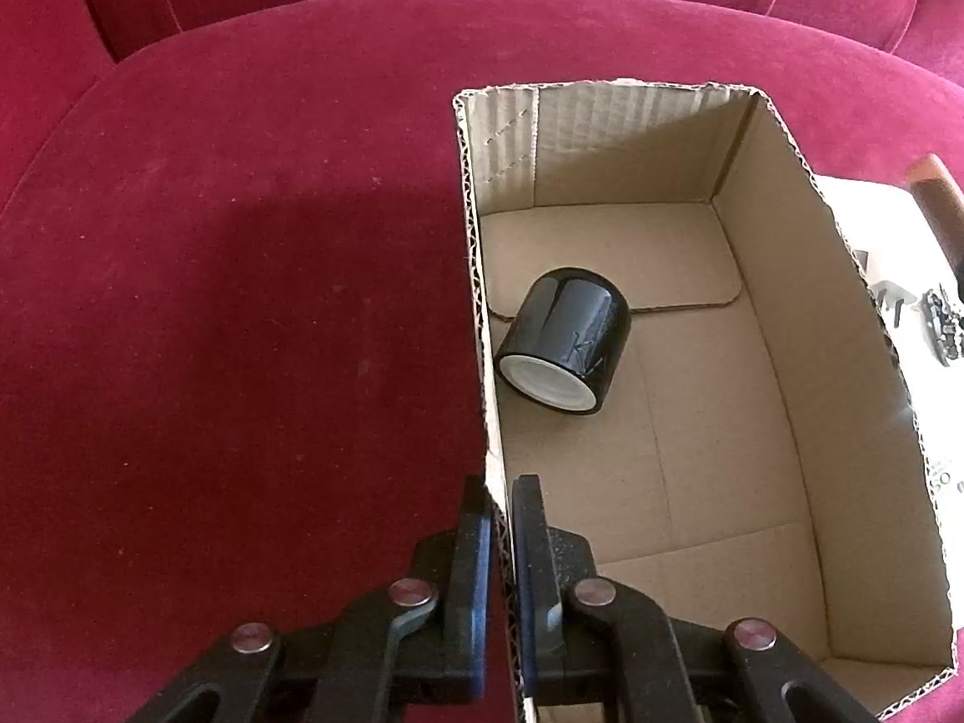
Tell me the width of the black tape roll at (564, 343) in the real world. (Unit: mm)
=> Approximately 37 millimeters
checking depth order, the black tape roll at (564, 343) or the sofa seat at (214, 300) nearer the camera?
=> The black tape roll
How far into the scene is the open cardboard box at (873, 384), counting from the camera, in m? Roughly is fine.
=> Approximately 0.13 meters
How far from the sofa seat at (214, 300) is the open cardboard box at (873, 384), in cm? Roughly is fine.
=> Approximately 25 centimeters
